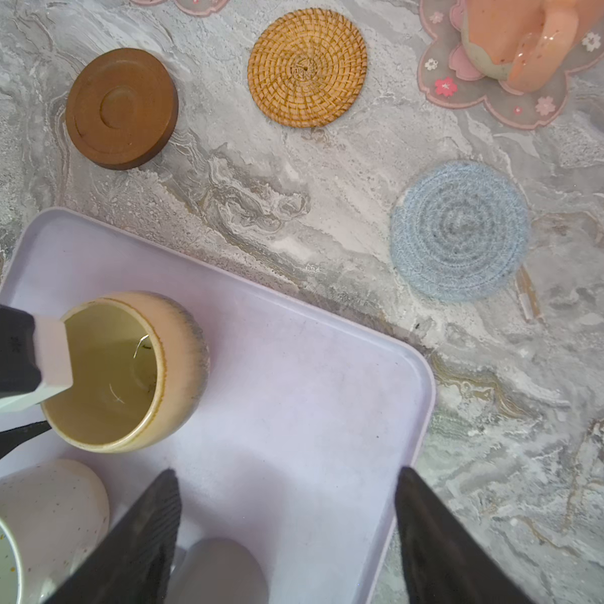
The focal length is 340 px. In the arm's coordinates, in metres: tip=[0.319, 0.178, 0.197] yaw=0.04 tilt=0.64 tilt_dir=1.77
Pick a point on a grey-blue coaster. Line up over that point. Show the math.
Grey-blue coaster: at (460, 230)
Going straight down, the gripper lands at: (308, 404)
Gap right in the image ~ 0.121 m
Gap up in the image ~ 0.129 m
Image right, in the arm's axes = (cos(yaw), sin(yaw)) = (cos(0.04), sin(0.04)) = (0.999, 0.040)
Image up, in the arm's axes = (-sin(yaw), cos(yaw)) = (-0.040, 0.999)
Move = gap right * image right + gap up * image up = 0.121 * (0.999, 0.040) + 0.129 * (-0.040, 0.999) = (0.116, 0.134) m
Target = tip + move = (0.319, 0.178) + (0.116, 0.134) = (0.435, 0.312) m
Length of the move = sqrt(0.116**2 + 0.134**2) = 0.177 m
Already lined up (within 0.02 m)? 0.177 >= 0.02, so no
